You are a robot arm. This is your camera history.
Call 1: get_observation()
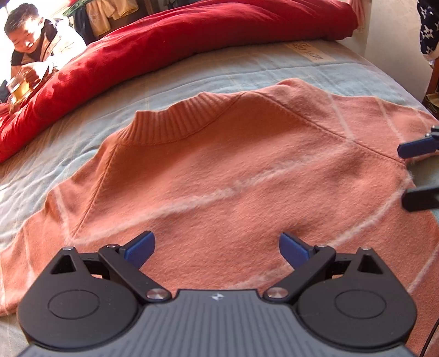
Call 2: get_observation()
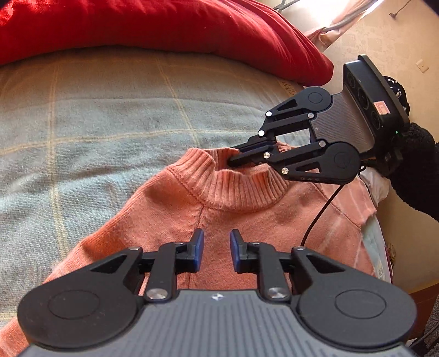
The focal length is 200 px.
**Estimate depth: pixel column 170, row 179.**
~168 millimeters.

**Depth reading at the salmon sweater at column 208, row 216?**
~179 millimeters.

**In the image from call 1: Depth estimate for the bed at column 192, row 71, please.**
~371 millimeters.

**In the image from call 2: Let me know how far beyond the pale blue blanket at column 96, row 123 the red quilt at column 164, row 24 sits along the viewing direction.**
~58 millimeters.

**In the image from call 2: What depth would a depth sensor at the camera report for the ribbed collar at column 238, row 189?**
~204 millimeters.

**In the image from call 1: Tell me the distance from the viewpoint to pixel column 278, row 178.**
~195 millimeters.

